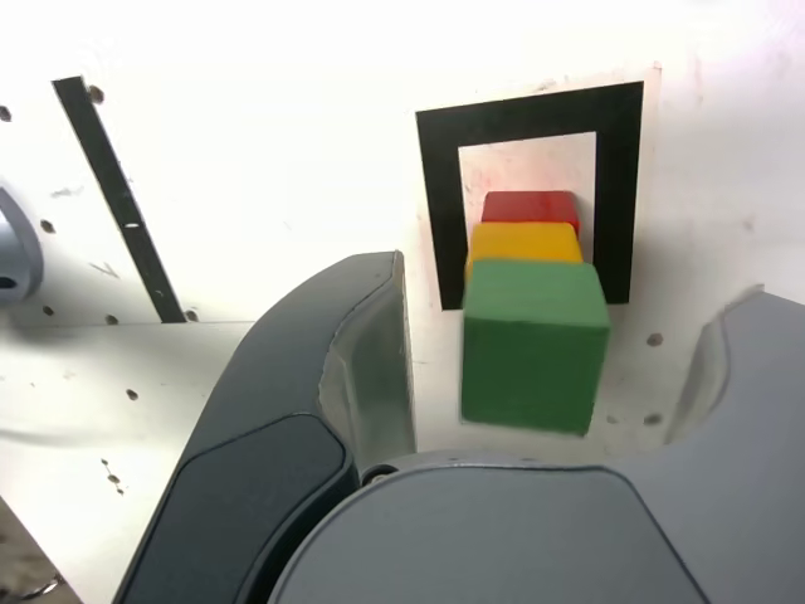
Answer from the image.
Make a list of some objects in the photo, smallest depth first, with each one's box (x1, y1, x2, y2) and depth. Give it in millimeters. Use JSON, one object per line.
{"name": "yellow block", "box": [465, 221, 582, 279], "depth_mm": 180}
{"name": "red block", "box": [482, 191, 580, 235], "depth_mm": 216}

